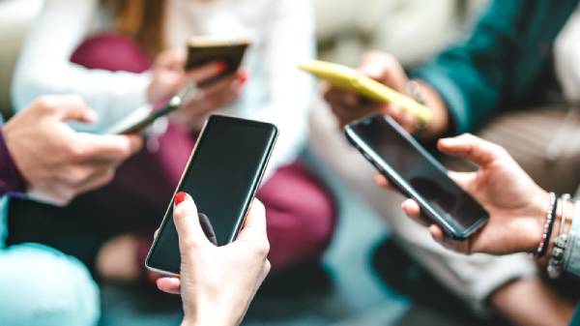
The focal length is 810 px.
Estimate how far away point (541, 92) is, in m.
0.94
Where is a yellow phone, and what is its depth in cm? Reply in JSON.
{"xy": [364, 86], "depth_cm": 76.0}
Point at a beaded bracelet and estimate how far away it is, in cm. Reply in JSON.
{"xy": [559, 243], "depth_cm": 70.8}
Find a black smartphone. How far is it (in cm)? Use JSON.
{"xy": [217, 183], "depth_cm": 67.1}
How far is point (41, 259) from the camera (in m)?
0.70
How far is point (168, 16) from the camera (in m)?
0.99
